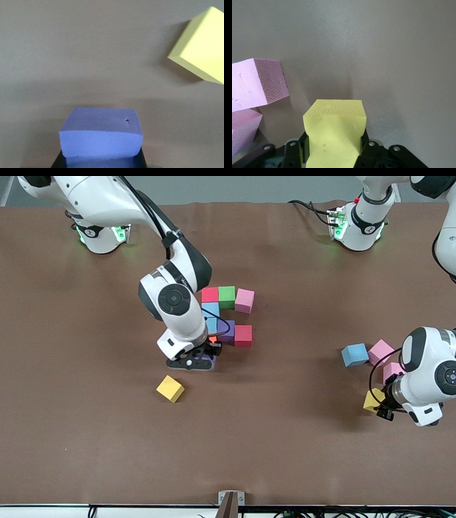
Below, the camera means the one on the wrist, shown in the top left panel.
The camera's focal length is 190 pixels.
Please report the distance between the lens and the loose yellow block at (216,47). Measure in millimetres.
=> 199 mm
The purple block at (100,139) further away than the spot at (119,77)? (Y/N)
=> N
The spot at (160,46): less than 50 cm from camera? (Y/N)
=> Y
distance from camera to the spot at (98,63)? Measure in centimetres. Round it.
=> 27 cm
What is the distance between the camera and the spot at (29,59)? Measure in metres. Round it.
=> 0.28 m
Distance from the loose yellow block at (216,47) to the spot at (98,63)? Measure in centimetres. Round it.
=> 15 cm
